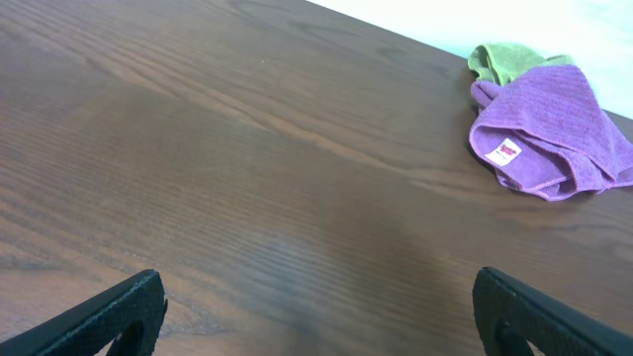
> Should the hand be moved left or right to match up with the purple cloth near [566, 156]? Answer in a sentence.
Measured against the claw, the purple cloth near [566, 156] lies right.
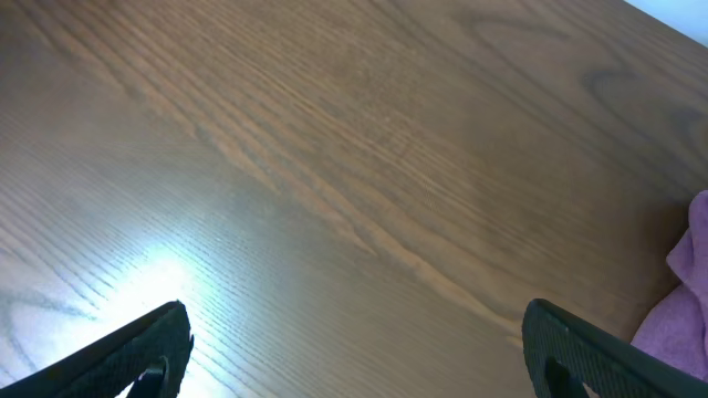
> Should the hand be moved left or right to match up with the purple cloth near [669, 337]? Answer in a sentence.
Measured against the claw, the purple cloth near [669, 337] lies right.
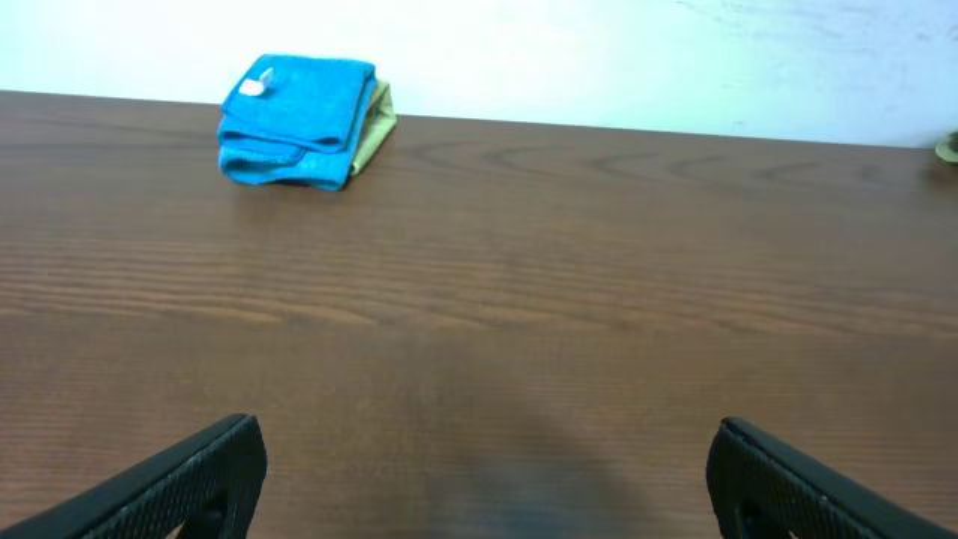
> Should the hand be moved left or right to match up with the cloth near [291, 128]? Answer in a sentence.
Measured against the claw, the cloth near [291, 128] lies left.
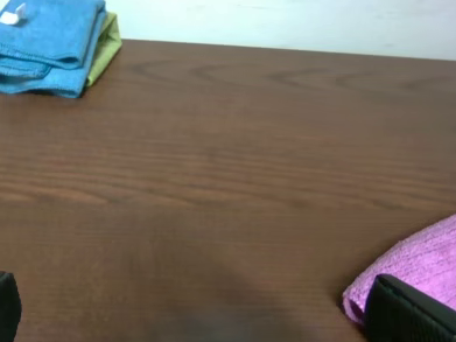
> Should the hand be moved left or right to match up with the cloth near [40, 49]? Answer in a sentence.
Measured against the claw, the cloth near [40, 49] lies left.
